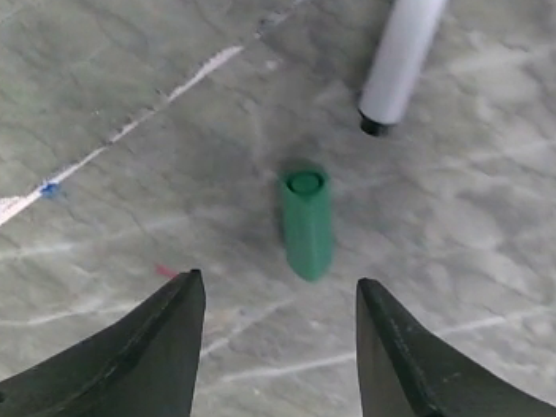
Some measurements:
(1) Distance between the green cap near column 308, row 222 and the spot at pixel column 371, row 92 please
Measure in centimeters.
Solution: About 4.1 cm
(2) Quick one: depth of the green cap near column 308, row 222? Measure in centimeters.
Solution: About 16.1 cm
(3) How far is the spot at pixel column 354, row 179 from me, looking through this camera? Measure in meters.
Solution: About 0.162 m
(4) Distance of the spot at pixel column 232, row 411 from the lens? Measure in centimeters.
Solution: About 23.7 cm
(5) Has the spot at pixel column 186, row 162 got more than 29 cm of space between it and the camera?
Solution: Nope
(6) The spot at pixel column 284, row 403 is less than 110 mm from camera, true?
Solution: Nope
